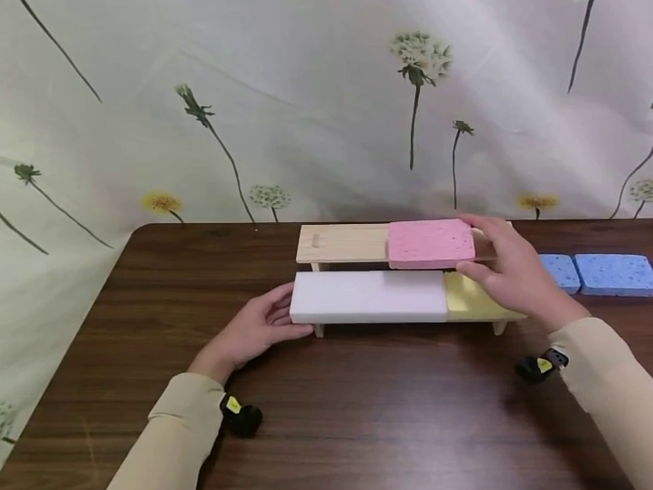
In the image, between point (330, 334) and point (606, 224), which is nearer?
point (330, 334)

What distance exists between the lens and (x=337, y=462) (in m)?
0.521

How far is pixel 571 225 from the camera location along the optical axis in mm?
719

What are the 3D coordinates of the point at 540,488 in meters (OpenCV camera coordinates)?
(0.232, 0.293, 0.472)

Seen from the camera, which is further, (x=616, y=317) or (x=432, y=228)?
(x=616, y=317)

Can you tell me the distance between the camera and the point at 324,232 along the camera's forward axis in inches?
23.86

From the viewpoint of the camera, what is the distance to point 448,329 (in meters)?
0.604

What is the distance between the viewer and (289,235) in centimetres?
76.4

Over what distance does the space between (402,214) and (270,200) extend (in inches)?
8.83

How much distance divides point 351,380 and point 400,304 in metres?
0.126

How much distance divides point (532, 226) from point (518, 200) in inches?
3.58

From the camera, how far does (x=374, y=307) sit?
0.577 meters

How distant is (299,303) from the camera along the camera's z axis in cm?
57.5

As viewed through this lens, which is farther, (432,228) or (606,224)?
(606,224)

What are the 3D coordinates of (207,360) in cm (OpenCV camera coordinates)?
(-13.9, 15.0, 54.8)

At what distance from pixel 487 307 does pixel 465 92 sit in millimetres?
300

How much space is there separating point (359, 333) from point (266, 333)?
0.427 feet

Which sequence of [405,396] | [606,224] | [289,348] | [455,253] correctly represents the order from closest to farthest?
[455,253], [405,396], [289,348], [606,224]

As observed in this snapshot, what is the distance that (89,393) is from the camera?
62.8 cm

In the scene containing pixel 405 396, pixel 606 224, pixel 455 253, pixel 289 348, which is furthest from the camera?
pixel 606 224

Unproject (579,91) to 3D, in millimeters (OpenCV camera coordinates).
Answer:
(318, -214, 507)

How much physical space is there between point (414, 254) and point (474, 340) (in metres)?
0.184

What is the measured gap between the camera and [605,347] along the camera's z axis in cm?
40.3
